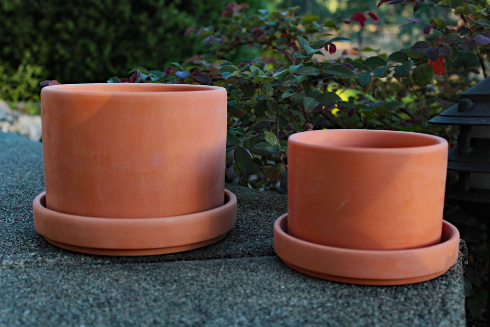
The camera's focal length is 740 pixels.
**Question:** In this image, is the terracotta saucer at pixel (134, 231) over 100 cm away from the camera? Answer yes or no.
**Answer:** No

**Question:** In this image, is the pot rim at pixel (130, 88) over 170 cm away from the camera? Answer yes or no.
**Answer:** No

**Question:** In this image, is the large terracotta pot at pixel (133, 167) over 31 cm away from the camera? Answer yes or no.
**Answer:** Yes

